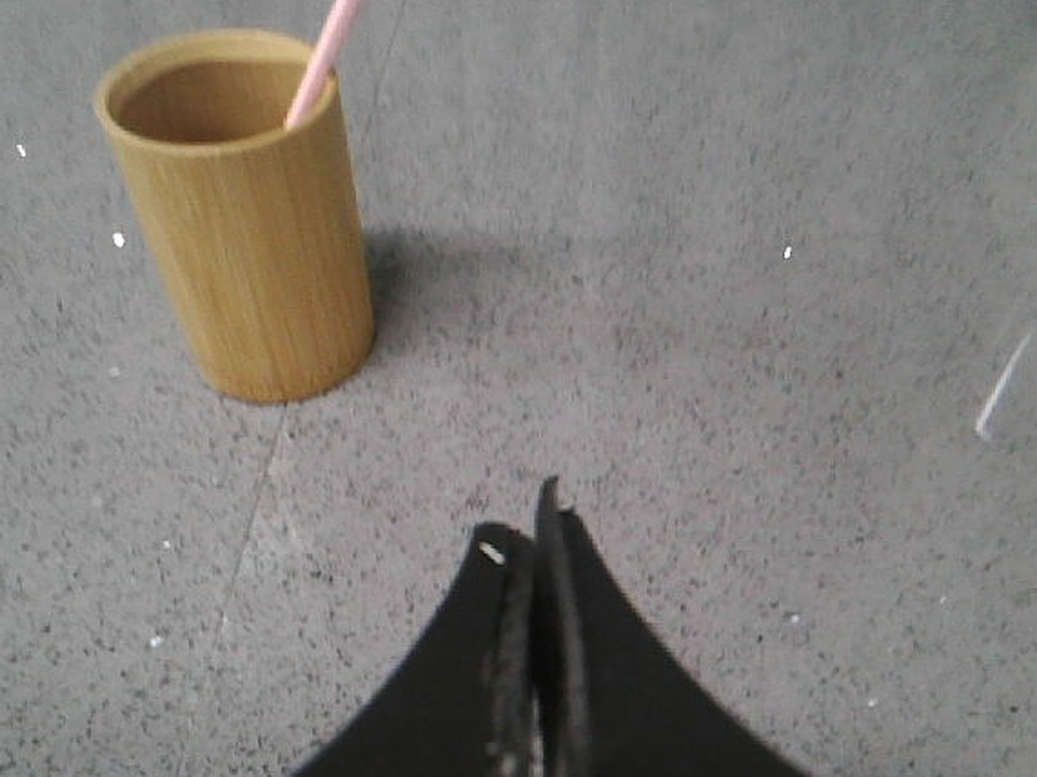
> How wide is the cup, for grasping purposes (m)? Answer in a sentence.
The cup is roughly 0.078 m across.
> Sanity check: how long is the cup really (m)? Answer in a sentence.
The longest measurement of the cup is around 0.148 m.
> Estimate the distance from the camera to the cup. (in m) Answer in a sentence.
From where the picture was taken, the cup is about 0.305 m away.
